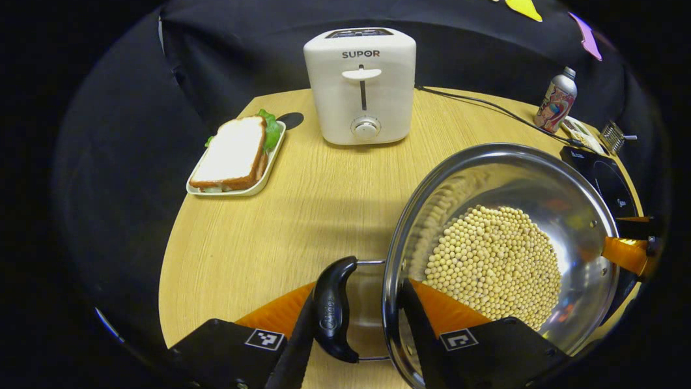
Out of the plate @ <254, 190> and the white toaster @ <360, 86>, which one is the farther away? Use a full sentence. Comparing the white toaster @ <360, 86> and the plate @ <254, 190>, the more distant object is the plate.
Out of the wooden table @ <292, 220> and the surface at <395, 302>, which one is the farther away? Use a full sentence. Comparing the surface at <395, 302> and the wooden table @ <292, 220>, the more distant object is the wooden table @ <292, 220>.
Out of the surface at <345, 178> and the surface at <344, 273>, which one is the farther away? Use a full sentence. Comparing the surface at <344, 273> and the surface at <345, 178>, the more distant object is the surface at <345, 178>.
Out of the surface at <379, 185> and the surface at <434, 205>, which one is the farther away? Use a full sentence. Comparing the surface at <434, 205> and the surface at <379, 185>, the more distant object is the surface at <379, 185>.
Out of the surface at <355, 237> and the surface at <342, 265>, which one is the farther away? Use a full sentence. Comparing the surface at <342, 265> and the surface at <355, 237>, the more distant object is the surface at <355, 237>.
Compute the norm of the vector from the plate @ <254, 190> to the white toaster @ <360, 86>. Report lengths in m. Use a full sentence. Taking depth into account, the plate @ <254, 190> and the white toaster @ <360, 86> are 0.171 m apart.
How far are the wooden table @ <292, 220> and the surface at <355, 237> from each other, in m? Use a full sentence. The direct distance between the wooden table @ <292, 220> and the surface at <355, 237> works out to 0.069 m.
